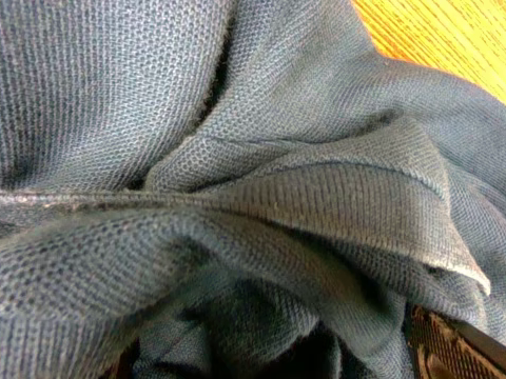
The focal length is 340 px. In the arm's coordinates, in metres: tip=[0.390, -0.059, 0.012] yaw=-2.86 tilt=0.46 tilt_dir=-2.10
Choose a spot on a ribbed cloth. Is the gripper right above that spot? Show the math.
Ribbed cloth: at (276, 170)
Where the gripper would land: (254, 291)
Error right in the image ≈ -0.002 m
Error up in the image ≈ 0.040 m
Image right, in the arm's axes = (cos(yaw), sin(yaw)) = (cos(-2.86), sin(-2.86)) = (-0.961, -0.278)
Image up, in the arm's axes = (-sin(yaw), cos(yaw)) = (0.278, -0.961)
Move = error right × image right + error up × image up = -0.002 × (-0.961, -0.278) + 0.040 × (0.278, -0.961) = (0.013, -0.038) m
Target = tip + move = (0.390, -0.059) + (0.013, -0.038) = (0.403, -0.097) m
Distance to move = √(0.013² + (-0.038)²) = 0.040 m
Lined up (within 0.02 m)? 0.040 ≥ 0.02, so no
